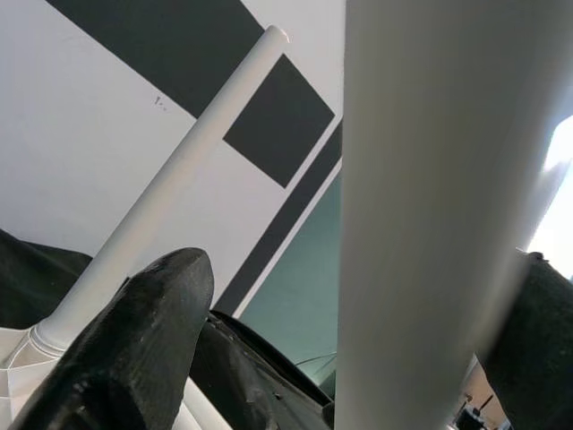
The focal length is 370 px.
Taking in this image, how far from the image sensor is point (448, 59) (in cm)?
6.9

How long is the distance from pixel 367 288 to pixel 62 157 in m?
0.520

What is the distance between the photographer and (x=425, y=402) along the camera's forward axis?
80 mm

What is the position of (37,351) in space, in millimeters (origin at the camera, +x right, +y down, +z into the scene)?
(-199, 104, 281)

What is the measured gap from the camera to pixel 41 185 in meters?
0.469

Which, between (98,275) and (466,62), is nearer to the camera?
(466,62)

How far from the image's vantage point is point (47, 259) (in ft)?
1.639

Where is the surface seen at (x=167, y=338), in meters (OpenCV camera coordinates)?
(-0.024, 0.024, 0.071)

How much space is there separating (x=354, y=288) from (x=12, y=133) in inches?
20.22

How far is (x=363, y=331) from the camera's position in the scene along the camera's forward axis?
0.079 m

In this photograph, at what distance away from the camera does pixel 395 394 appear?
81 mm

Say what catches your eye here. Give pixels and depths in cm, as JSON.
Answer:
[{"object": "seated upright leg", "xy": [170, 179], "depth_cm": 31.3}]

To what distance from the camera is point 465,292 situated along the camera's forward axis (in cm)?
7.3

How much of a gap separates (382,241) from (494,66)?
0.131 ft

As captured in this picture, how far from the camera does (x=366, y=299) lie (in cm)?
7.6

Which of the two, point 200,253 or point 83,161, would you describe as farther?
point 83,161

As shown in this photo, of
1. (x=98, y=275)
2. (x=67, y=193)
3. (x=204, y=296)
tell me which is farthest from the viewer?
(x=67, y=193)

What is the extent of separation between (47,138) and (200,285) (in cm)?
48.0
